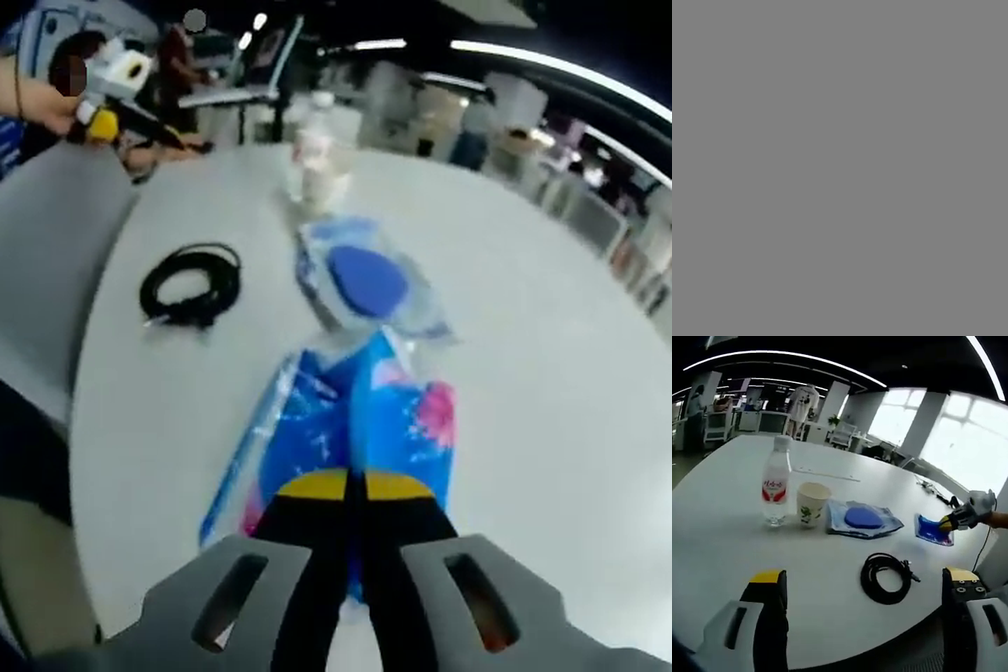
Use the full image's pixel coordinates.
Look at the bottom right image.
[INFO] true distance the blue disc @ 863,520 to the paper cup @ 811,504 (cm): 16
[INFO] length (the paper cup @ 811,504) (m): 0.09
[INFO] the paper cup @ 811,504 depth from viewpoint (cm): 27
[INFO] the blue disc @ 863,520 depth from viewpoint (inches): 15
